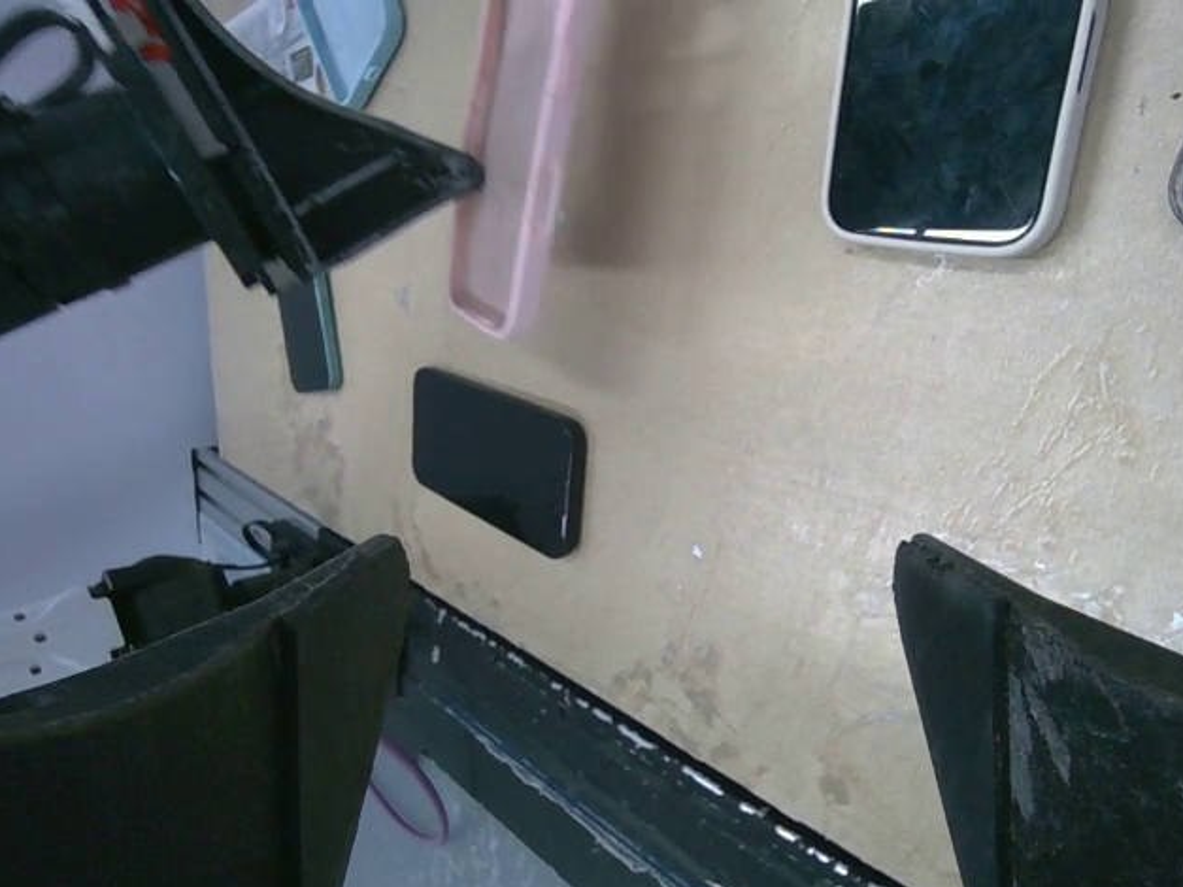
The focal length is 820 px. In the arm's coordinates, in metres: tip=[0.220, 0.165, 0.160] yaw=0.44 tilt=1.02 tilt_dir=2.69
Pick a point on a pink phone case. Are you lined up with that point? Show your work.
Pink phone case: at (525, 95)
Going straight down, the gripper lands at: (1001, 455)
Error right in the image ≈ -0.165 m
Error up in the image ≈ 0.125 m
Image right, in the arm's axes = (cos(yaw), sin(yaw)) = (cos(0.44), sin(0.44)) = (0.905, 0.426)
Image up, in the arm's axes = (-sin(yaw), cos(yaw)) = (-0.426, 0.905)
Move = error right × image right + error up × image up = -0.165 × (0.905, 0.426) + 0.125 × (-0.426, 0.905) = (-0.203, 0.043) m
Target = tip + move = (0.220, 0.165) + (-0.203, 0.043) = (0.017, 0.208) m
Length of the move = √((-0.203)² + 0.043²) = 0.208 m
Lined up (within 0.02 m)? 0.208 ≥ 0.02, so no
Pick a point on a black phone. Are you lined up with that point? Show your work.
Black phone: at (497, 451)
Going straight down, the gripper lands at: (1001, 455)
Error right in the image ≈ -0.257 m
Error up in the image ≈ -0.026 m
Image right, in the arm's axes = (cos(yaw), sin(yaw)) = (cos(0.44), sin(0.44)) = (0.905, 0.426)
Image up, in the arm's axes = (-sin(yaw), cos(yaw)) = (-0.426, 0.905)
Move = error right × image right + error up × image up = -0.257 × (0.905, 0.426) + (-0.026) × (-0.426, 0.905) = (-0.222, -0.133) m
Target = tip + move = (0.220, 0.165) + (-0.222, -0.133) = (-0.002, 0.032) m
Length of the move = √((-0.222)² + (-0.133)²) = 0.259 m
Lined up (within 0.02 m)? 0.259 ≥ 0.02, so no
